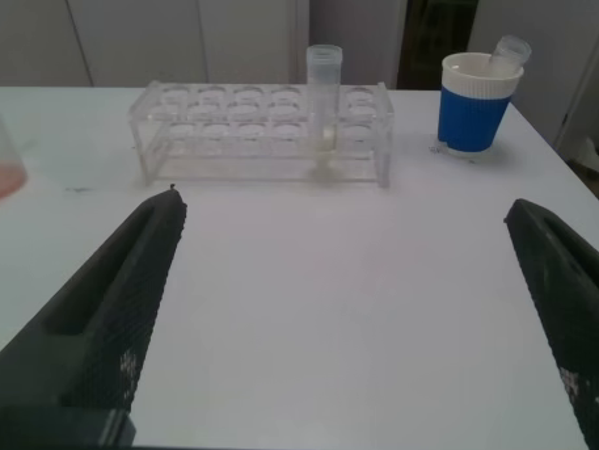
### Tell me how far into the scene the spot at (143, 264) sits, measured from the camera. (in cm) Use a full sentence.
In camera coordinates, the spot at (143, 264) has a depth of 9.8 cm.

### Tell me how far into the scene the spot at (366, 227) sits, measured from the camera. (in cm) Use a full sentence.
In camera coordinates, the spot at (366, 227) has a depth of 36.6 cm.

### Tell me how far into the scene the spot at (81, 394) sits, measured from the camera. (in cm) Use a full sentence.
In camera coordinates, the spot at (81, 394) has a depth of 7.2 cm.

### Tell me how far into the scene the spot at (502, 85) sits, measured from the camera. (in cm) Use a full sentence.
In camera coordinates, the spot at (502, 85) has a depth of 39.7 cm.

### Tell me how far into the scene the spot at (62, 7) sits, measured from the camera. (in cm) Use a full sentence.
In camera coordinates, the spot at (62, 7) has a depth of 129.3 cm.

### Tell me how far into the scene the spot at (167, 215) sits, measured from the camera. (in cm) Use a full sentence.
In camera coordinates, the spot at (167, 215) has a depth of 11.1 cm.

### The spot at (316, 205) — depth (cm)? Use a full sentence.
Seen from the camera, the spot at (316, 205) lies at a depth of 38.9 cm.

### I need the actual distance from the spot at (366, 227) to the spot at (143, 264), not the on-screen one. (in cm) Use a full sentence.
The segment joining the spot at (366, 227) and the spot at (143, 264) has a length of 28.4 cm.

